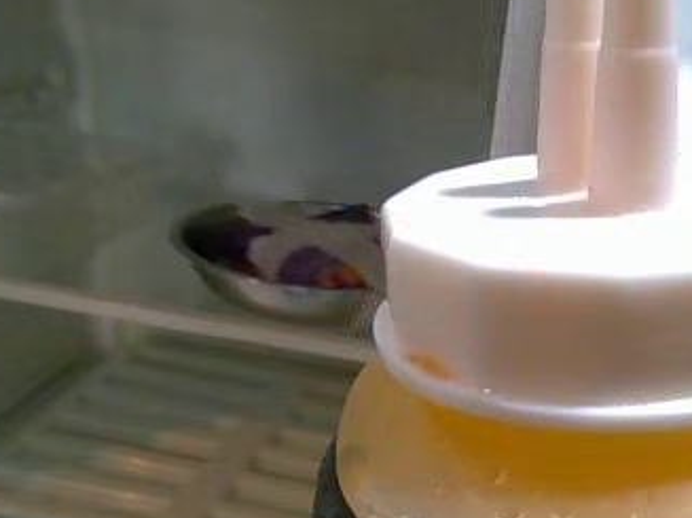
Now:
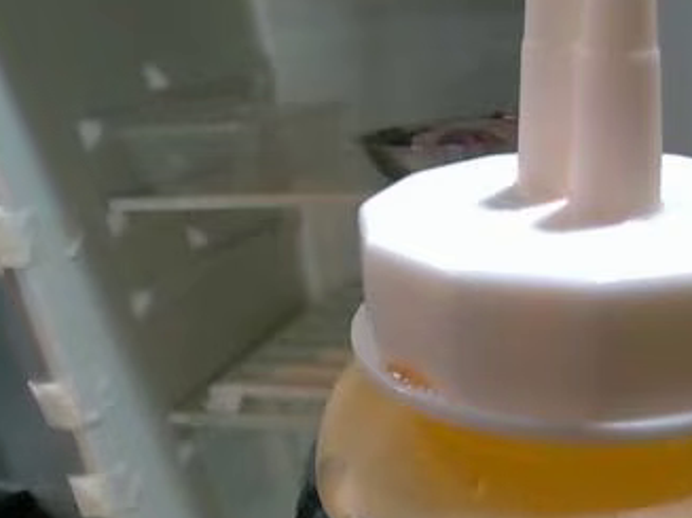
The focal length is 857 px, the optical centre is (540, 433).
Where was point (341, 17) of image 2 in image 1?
[172, 18]
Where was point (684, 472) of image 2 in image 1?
moved
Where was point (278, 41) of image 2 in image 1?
[82, 26]
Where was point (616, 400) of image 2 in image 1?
moved
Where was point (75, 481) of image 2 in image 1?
out of view
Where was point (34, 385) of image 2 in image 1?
out of view
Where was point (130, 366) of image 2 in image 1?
out of view
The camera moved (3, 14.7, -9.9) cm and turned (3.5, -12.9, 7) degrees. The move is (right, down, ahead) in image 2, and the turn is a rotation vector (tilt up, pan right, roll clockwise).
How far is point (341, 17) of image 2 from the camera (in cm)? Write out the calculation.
Match in image 1: (172, 18)
Lens distortion: small
Without the rotation = (172, 18) rotated by (-3.5, 12.9, -7) degrees = (350, 139)
Parallax in y = 139 - 17 = 122 px
Pixels from centre = 139 - 433 = -294 px
Depth = (focal length * move down - pixels from centre * move ahead) / parallax = (857 * 14.7 - (-294) * (-9.9)) / 122 = (12597.9 - 2910.6) / 122 = 9687.3 / 122 = 79.4 cm
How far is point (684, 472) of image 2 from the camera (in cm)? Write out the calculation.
Match in image 1: it moved, so can't triangulate
Depth ~ 6.1 cm
